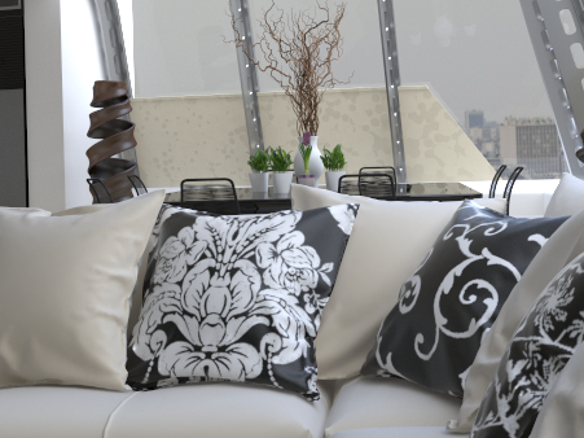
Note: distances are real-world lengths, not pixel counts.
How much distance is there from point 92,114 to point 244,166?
6.58ft

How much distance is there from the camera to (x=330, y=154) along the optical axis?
881 centimetres

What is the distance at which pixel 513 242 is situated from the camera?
102 inches

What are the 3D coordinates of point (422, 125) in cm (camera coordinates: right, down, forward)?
(134, -96, 1171)

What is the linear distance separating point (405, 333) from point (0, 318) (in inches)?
40.3

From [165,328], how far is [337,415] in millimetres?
533

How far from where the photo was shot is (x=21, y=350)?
290cm

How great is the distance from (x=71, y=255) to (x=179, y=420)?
0.60 meters

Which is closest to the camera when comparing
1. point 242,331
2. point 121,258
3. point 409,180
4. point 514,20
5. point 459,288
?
point 459,288

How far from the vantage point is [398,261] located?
2965 mm

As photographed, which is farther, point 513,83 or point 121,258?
point 513,83

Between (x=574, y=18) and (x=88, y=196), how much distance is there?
17.8ft

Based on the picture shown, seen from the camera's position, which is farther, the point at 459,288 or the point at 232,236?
the point at 232,236

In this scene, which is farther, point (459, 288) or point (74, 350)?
point (74, 350)

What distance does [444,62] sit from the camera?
37.7ft

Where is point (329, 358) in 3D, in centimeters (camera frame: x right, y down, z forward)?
(10, 35, 293)

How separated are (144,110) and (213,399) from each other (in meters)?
10.2

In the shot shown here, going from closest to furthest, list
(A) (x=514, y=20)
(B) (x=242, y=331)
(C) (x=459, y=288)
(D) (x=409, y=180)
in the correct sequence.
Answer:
(C) (x=459, y=288)
(B) (x=242, y=331)
(A) (x=514, y=20)
(D) (x=409, y=180)

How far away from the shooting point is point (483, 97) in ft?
37.7

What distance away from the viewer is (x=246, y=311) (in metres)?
2.81

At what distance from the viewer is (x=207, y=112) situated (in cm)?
1241

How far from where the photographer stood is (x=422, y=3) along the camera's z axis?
1135 cm

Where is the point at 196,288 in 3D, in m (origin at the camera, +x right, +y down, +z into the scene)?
(-0.24, 0.17, 2.88)
